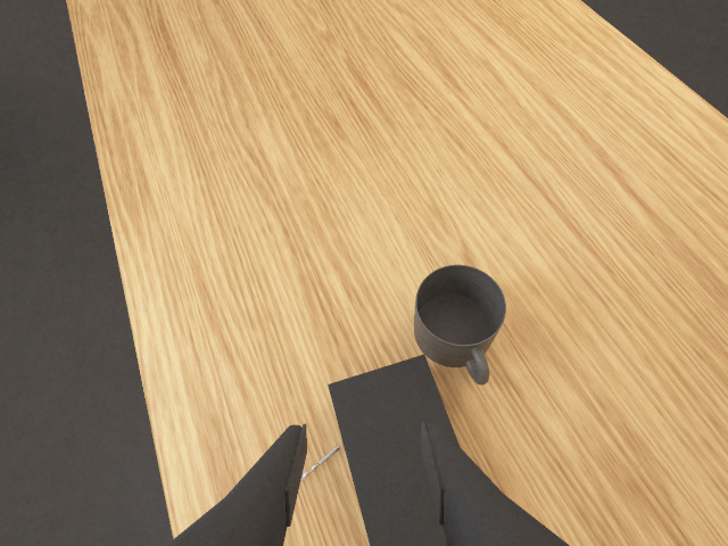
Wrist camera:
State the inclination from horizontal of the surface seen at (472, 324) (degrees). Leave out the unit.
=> 0
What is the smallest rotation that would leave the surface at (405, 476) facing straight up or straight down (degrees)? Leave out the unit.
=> 0
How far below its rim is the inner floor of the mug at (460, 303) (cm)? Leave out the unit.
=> 6
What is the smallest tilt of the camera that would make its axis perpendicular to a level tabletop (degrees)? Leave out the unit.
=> 29
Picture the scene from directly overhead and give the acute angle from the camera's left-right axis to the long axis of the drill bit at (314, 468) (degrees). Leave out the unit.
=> 39
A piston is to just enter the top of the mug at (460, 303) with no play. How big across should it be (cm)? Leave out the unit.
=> 8
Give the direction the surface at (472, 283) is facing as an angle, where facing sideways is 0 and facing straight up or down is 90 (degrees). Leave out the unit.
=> 0
